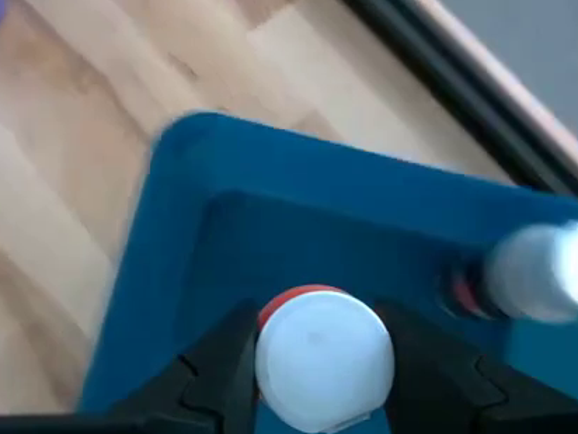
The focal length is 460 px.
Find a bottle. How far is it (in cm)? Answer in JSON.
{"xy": [560, 273], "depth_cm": 13.0}
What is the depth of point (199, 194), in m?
0.23
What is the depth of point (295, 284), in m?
0.23
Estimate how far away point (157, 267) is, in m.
0.20
